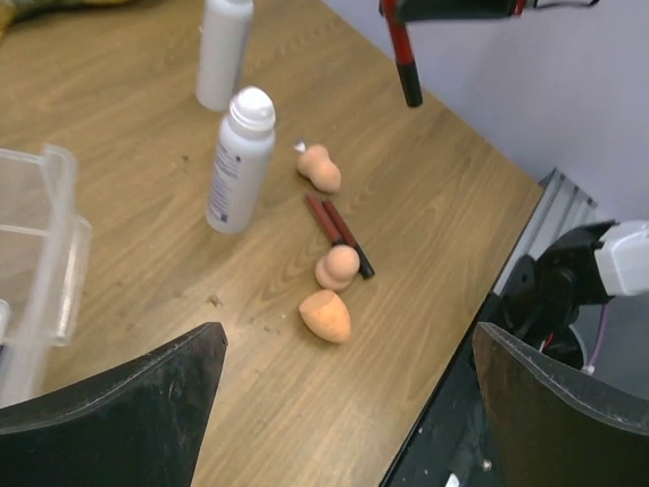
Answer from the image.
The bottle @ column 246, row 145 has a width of 0.042 meters.
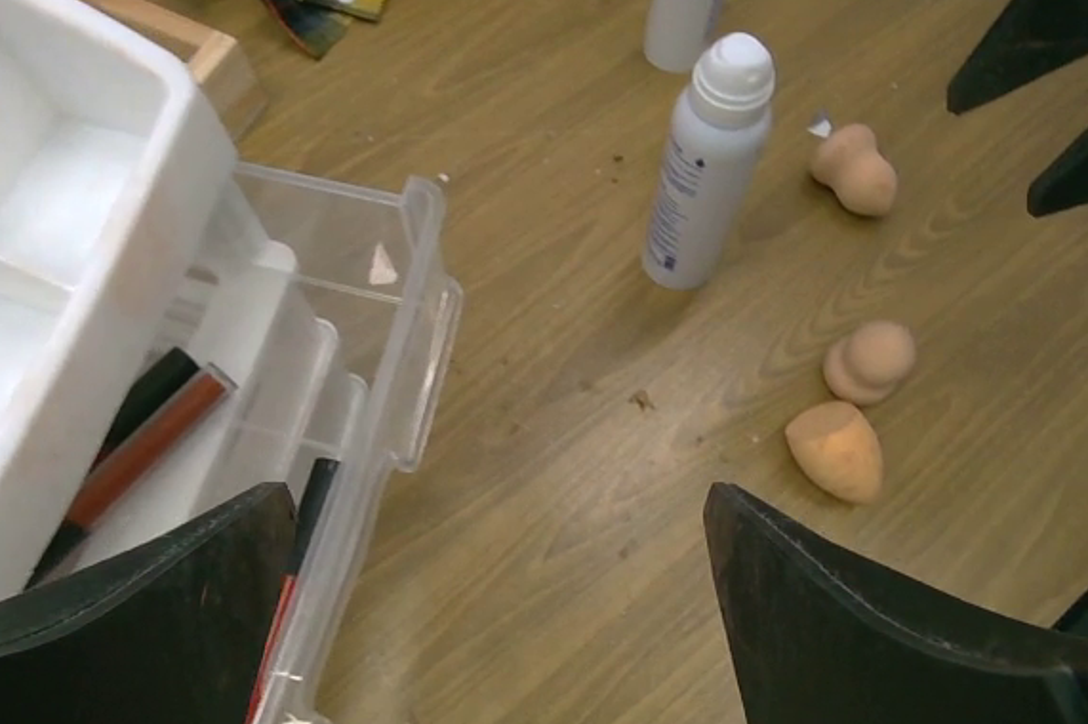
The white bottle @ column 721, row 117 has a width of 0.041 meters.
